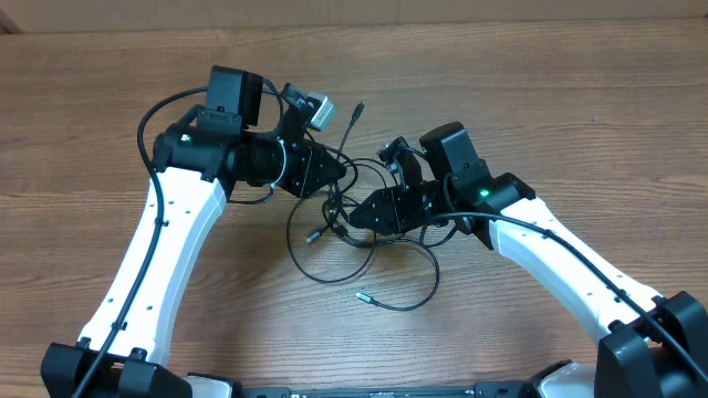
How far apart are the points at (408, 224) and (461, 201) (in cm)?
12.2
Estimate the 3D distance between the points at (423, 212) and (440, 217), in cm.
2.5
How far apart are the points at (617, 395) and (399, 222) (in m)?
0.335
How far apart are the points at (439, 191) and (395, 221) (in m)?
0.073
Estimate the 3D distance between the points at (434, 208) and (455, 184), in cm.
6.4
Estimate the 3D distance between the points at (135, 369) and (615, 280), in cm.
41.9
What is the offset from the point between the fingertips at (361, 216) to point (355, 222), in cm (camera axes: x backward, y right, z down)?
2.5, -0.9, 0.9
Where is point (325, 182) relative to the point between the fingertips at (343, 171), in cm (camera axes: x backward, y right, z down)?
2.8, -2.4, 1.7
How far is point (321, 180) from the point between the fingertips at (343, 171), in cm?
4.8
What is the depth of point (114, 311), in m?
0.417
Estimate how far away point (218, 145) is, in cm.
50.0
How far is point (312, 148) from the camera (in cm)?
61.5
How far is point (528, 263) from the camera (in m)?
0.538
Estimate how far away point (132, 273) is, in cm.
43.3
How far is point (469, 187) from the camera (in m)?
0.632
